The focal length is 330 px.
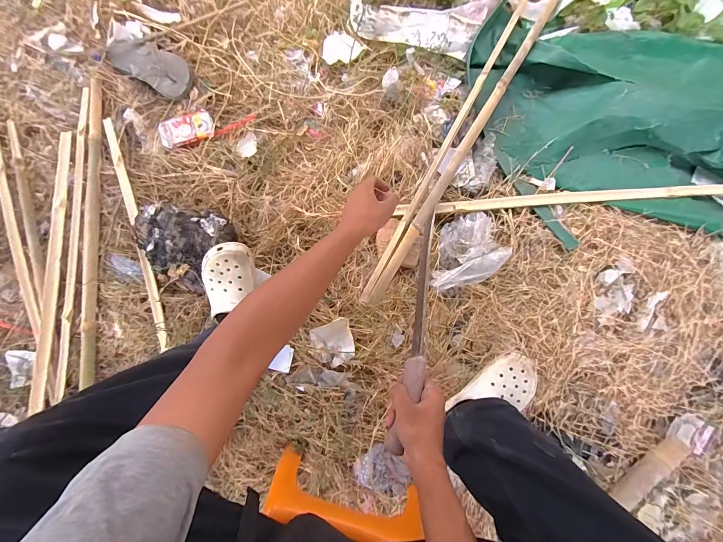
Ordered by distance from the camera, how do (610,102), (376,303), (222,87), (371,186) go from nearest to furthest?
(371,186)
(376,303)
(610,102)
(222,87)

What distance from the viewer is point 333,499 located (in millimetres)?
697

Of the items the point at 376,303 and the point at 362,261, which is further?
the point at 362,261

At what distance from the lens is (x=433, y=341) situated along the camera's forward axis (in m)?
0.717

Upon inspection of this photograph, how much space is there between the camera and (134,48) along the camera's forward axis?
87.8 centimetres

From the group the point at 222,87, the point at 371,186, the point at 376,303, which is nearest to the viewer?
the point at 371,186

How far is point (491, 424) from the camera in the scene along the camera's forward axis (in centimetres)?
58.5

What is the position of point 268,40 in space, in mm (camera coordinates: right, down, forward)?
(-247, -614, 883)

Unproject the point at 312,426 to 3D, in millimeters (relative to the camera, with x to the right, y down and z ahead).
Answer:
(-104, 335, 712)

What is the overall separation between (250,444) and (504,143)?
0.896 metres

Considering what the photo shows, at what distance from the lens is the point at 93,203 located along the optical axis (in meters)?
0.809

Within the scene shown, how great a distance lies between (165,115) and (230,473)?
0.867 meters

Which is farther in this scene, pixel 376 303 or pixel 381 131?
pixel 381 131

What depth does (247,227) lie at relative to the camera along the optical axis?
777 mm

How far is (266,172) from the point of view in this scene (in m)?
0.800

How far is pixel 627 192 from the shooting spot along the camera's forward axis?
0.743 metres

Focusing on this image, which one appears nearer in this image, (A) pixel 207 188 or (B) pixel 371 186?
(B) pixel 371 186

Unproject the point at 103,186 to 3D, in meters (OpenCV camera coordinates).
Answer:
(-0.639, -0.209, 0.822)

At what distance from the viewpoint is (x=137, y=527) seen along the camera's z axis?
21.0 cm

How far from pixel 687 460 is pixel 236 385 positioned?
2.950ft

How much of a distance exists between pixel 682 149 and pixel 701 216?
0.158m

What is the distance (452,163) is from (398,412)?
54.9 centimetres

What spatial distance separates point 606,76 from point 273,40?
829 mm
